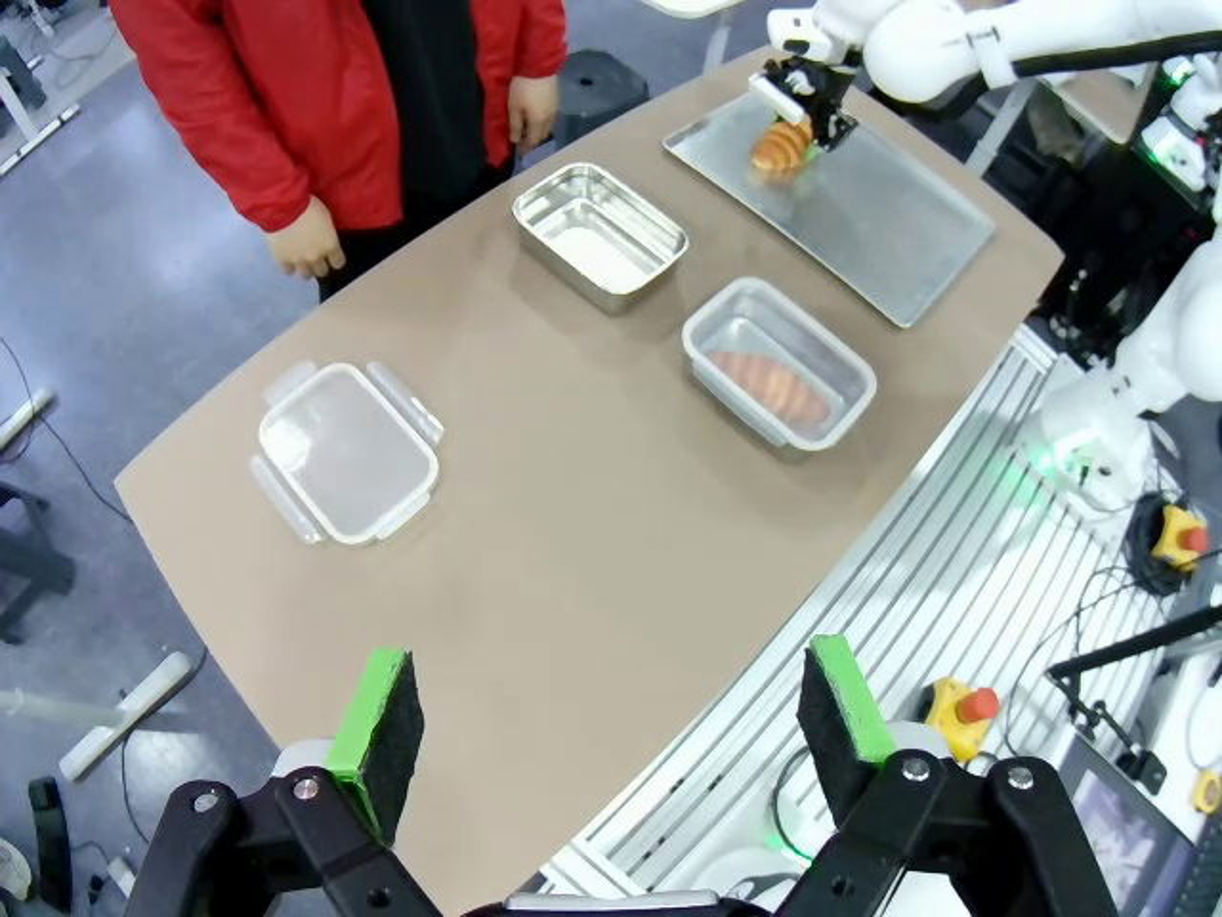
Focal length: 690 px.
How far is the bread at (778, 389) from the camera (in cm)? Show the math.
Physical size ~ 11.8 cm
Endpoints: (733, 353), (818, 421)
Apparent size = sqrt((818 - 733)**2 + (421 - 353)**2) = 109 px
Depth = focal length * physical size / apparent size = 690 * 11.8 / 109 = 74.7 cm
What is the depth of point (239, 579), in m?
0.612
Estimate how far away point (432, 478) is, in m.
0.654
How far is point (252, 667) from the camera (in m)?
0.581
